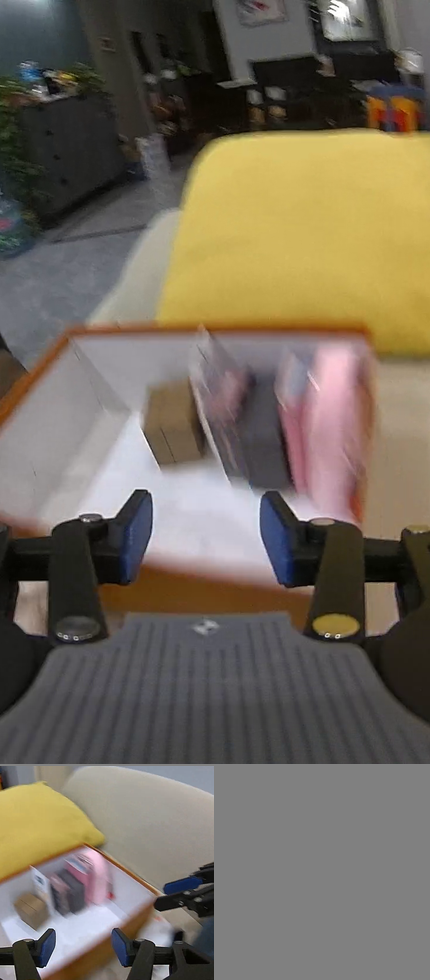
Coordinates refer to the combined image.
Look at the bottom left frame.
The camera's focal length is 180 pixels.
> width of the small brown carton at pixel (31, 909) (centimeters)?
about 7.2 cm
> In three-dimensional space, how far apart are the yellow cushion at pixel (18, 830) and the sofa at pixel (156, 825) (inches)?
about 15.7 in
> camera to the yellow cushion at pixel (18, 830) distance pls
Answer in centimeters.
about 50.7 cm
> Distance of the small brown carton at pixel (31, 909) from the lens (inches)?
about 13.7 in
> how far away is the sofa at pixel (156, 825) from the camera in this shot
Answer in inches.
about 17.6 in
